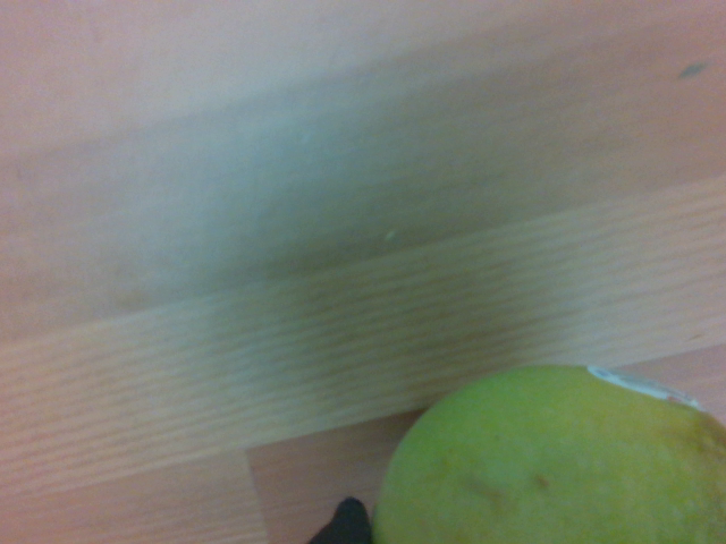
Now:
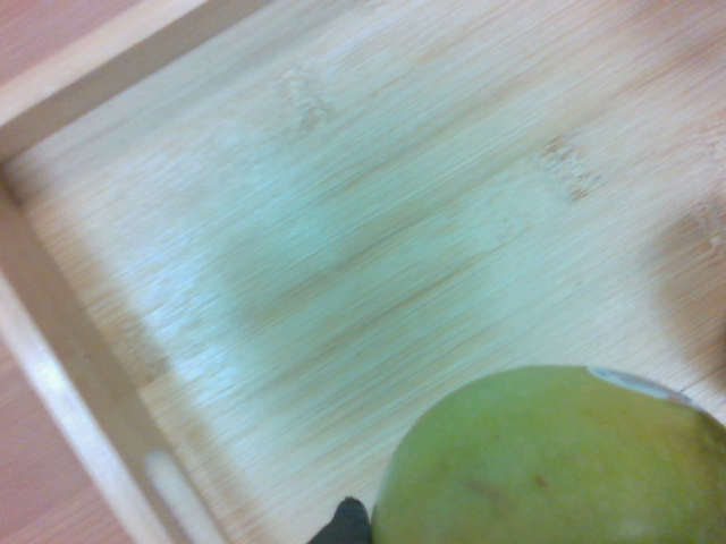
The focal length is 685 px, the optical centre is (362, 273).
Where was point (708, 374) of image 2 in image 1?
out of view
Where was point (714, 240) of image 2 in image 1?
out of view
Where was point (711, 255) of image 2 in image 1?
out of view
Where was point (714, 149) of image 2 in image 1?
out of view
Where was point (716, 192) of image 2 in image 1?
out of view
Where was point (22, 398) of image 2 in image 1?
out of view
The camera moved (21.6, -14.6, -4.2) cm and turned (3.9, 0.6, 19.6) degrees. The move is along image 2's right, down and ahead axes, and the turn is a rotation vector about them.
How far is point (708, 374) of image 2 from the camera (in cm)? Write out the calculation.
In image 1: out of view, so can't triangulate
Depth by eye ≈ 19.8 cm
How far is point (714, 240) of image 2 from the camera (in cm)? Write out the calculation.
In image 1: out of view, so can't triangulate
Depth by eye ≈ 19.5 cm
